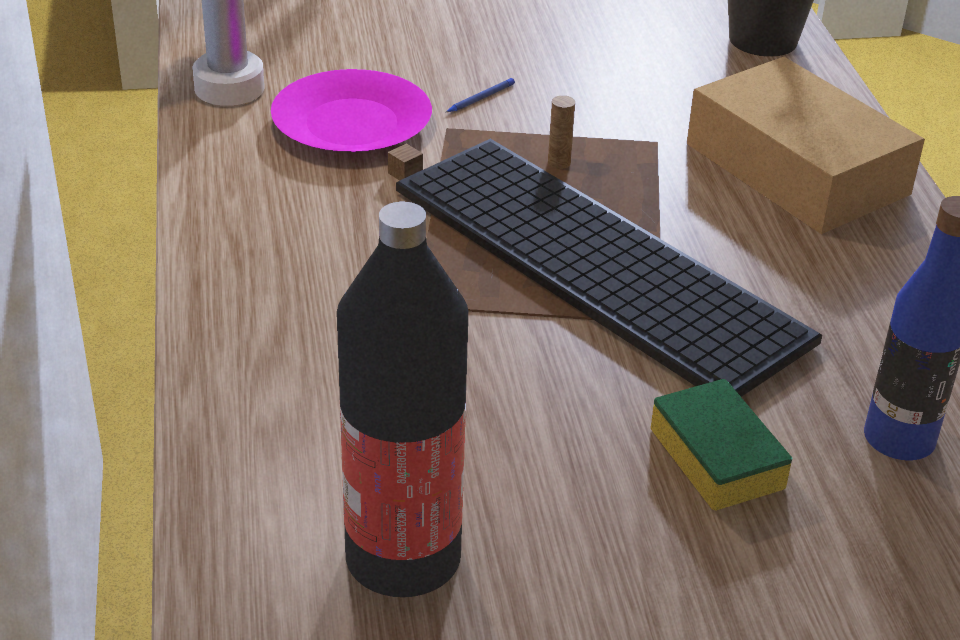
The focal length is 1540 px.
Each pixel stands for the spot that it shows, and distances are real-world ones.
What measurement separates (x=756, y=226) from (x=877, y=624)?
20.12 inches

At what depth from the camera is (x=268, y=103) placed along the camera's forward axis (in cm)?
168.9

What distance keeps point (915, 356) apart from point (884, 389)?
0.050 metres

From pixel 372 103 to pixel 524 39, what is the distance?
0.779 feet

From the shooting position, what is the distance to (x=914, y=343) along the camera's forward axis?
3.932 feet

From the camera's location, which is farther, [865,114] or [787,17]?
[787,17]

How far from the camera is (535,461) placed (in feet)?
4.114

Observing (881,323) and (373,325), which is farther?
(881,323)

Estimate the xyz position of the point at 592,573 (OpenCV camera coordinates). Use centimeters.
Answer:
(8.5, 19.1, 115.9)

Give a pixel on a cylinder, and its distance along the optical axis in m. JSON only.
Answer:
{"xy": [561, 131], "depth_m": 1.569}

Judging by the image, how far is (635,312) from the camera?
1381 millimetres

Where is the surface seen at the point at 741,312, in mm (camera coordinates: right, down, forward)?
(236, -7, 1390)

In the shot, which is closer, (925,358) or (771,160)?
(925,358)

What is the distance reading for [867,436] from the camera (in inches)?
50.54

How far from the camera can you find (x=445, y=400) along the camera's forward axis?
103.2 centimetres

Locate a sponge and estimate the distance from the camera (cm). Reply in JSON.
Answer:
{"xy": [720, 444], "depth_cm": 122.5}

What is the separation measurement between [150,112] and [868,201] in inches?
88.12

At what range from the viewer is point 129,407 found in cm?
266.6

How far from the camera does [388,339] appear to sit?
99.1 cm
